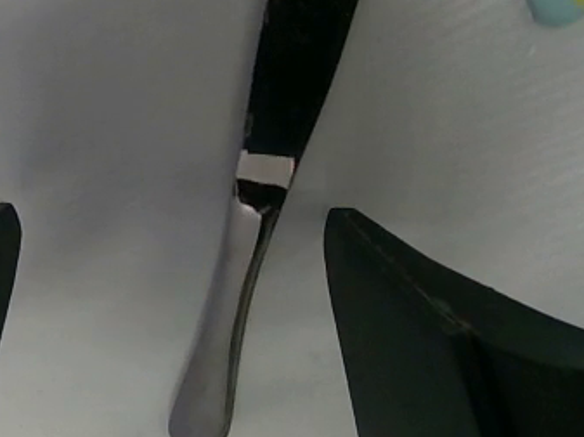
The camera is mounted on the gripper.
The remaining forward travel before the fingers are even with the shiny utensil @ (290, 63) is 1 centimetre.
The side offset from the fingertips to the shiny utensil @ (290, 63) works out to 2 centimetres to the right.
